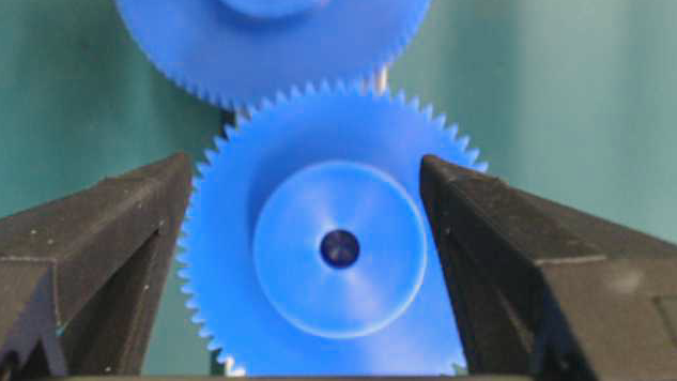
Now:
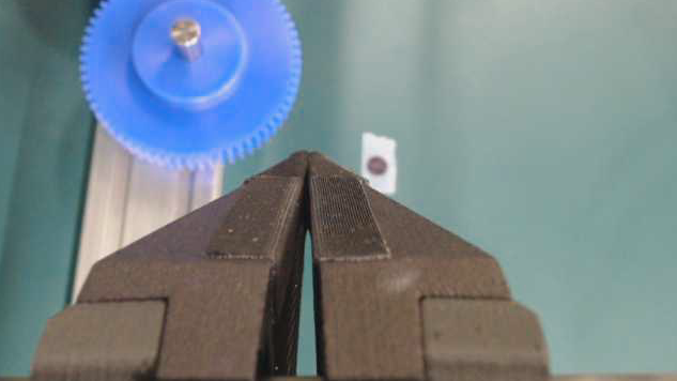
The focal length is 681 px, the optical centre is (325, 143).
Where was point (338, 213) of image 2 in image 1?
on the gripper
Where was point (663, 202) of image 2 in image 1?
out of view
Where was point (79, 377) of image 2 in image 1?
out of view
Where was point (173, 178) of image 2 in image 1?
hidden
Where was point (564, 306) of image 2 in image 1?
out of view
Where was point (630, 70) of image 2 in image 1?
out of view
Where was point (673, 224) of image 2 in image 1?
out of view
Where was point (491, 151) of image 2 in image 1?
out of view
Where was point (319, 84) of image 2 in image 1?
hidden
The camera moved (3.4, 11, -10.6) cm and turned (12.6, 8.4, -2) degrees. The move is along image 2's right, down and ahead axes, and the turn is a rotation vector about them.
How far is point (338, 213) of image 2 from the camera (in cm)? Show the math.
Same point in image 1: it moves with the camera, so can't triangulate
Depth by eye ≈ 10.6 cm
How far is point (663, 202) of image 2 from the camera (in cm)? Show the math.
Same point in image 1: out of view, so can't triangulate
Depth by eye ≈ 36.9 cm
